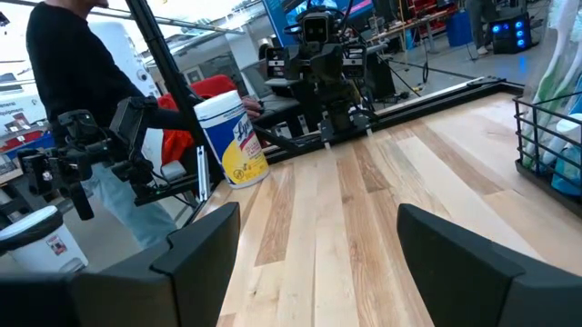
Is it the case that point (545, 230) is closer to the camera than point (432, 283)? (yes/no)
No
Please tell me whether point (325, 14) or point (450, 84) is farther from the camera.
point (450, 84)
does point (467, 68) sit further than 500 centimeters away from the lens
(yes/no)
No
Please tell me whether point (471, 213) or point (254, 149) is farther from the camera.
point (254, 149)
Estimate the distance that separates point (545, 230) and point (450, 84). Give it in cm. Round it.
396
